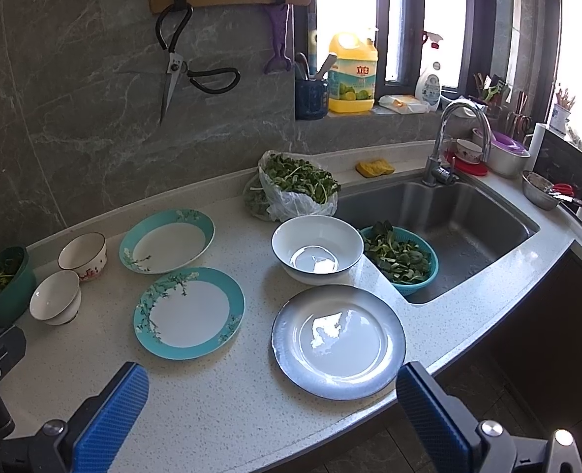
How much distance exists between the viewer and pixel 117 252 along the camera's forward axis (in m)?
0.739

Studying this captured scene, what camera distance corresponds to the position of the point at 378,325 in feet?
1.826

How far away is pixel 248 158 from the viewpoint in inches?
35.91

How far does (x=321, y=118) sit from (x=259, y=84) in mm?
265

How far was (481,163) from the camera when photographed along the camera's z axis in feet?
4.299

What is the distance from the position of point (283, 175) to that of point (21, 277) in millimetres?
773

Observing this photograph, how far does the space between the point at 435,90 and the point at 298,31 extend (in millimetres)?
741

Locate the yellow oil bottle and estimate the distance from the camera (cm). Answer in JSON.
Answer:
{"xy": [352, 75], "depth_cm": 95.7}

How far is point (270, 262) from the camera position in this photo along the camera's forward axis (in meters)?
0.710

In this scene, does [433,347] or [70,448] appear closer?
[70,448]

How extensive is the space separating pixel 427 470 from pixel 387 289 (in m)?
1.204

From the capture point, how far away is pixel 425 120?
3.976 ft

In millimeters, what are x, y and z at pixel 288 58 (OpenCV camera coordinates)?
(0, -521, 766)

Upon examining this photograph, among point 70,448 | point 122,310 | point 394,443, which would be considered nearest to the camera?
point 70,448

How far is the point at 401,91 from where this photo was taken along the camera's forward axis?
4.065ft

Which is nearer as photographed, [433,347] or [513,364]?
[433,347]

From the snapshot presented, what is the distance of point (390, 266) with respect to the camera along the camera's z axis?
890 mm

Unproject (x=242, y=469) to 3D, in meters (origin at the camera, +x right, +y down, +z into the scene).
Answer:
(-0.068, 0.343, 0.343)
